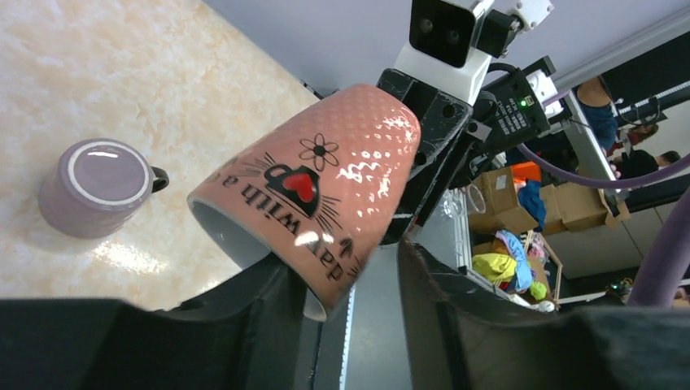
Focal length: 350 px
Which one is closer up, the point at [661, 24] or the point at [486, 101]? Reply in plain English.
The nearer one is the point at [486, 101].

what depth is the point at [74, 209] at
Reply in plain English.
I'd estimate 33.5 cm.

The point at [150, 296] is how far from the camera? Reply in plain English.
The point at [150, 296] sits about 41.5 cm away.

